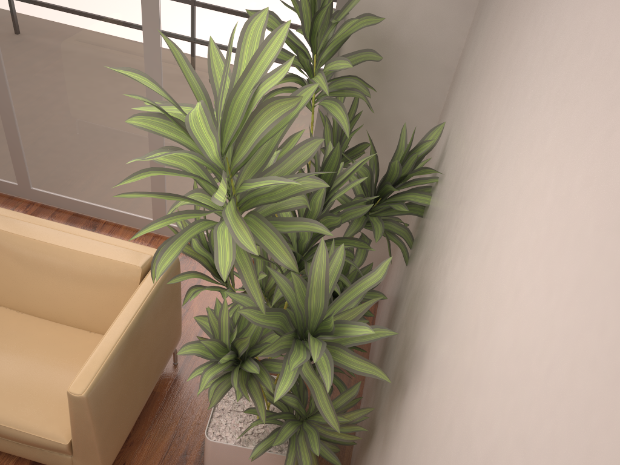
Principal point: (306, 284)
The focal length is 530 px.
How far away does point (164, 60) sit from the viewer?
2990mm

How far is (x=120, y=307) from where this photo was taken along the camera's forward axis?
250cm

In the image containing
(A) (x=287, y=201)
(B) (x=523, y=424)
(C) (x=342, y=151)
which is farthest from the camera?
(C) (x=342, y=151)

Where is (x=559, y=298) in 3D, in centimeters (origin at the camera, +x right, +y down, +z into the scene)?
(34, 2, 72)

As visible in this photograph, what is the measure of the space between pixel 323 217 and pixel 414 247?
635 mm

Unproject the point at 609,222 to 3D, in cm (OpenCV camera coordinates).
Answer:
(36, -7, 63)

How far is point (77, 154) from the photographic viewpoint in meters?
3.54

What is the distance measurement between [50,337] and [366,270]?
156 cm

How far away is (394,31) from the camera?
2644 millimetres

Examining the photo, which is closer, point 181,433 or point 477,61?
point 477,61

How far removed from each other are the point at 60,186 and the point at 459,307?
10.9ft

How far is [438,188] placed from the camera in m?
2.18

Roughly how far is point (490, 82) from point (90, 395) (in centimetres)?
173

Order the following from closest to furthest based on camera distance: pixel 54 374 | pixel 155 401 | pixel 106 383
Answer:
pixel 106 383 < pixel 54 374 < pixel 155 401

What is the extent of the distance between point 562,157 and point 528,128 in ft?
0.89

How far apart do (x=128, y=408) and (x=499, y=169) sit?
189 centimetres

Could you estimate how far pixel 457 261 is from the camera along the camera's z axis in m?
1.43

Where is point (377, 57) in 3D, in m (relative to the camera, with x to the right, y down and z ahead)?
(0.33, -1.03, 2.44)

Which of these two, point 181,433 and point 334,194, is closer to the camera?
point 334,194

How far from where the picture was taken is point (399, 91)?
2827mm

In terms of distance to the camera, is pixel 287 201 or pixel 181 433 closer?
pixel 287 201

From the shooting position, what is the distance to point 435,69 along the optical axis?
2716 mm

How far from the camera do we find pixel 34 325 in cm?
259
